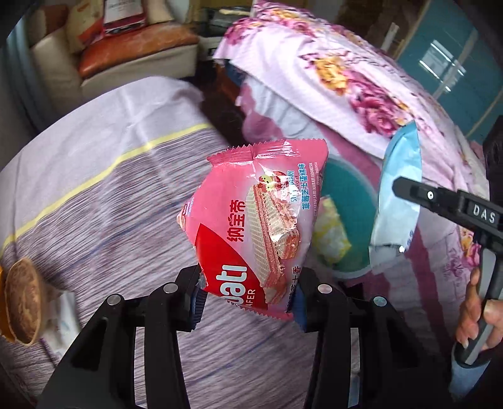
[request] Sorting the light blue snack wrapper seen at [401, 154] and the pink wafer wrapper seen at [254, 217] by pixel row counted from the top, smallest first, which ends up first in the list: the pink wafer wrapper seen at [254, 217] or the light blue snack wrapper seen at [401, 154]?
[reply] the light blue snack wrapper
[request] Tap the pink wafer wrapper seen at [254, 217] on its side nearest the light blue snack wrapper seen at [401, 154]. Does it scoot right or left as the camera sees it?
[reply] left
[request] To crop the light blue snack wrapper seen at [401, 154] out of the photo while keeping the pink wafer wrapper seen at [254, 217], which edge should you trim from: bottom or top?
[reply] top
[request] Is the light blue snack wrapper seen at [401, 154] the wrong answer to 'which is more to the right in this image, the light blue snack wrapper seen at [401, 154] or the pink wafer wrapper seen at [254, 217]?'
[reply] no
